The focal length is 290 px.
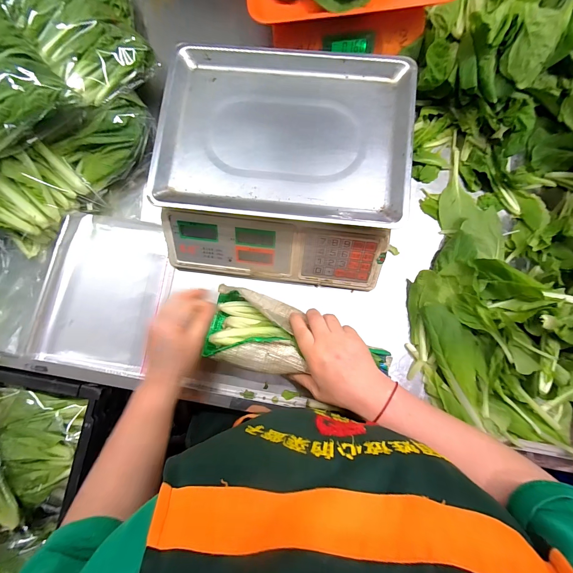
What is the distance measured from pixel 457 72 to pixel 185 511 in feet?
2.037

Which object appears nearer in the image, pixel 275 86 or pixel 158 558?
pixel 158 558

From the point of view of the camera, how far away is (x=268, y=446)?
0.250 m

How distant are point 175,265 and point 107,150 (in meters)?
0.207

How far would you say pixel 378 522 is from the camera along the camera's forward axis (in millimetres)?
186

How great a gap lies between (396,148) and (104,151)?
1.435ft

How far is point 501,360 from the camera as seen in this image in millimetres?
400

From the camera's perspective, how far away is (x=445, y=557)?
164mm

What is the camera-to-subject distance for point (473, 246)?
0.434 metres

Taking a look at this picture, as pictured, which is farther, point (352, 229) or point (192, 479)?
point (352, 229)

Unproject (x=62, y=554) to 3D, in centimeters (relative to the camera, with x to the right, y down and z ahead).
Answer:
(-18.8, 22.5, 24.2)

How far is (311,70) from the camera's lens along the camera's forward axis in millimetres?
409

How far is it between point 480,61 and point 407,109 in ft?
0.506

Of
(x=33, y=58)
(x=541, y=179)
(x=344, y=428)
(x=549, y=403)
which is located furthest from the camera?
(x=541, y=179)

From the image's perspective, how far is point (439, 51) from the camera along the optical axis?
0.453m

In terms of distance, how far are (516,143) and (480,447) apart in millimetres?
418

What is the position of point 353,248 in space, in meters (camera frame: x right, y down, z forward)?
(0.096, -0.055, 0.411)

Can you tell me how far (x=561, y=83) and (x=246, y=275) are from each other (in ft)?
1.895

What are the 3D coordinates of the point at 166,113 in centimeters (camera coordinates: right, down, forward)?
(-16.5, -23.7, 39.4)

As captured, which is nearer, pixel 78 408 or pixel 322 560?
pixel 322 560

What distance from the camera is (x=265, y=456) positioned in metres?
0.240

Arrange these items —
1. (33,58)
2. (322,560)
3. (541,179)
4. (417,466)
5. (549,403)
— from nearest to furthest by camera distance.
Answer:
(322,560) < (417,466) < (33,58) < (549,403) < (541,179)

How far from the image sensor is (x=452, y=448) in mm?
291
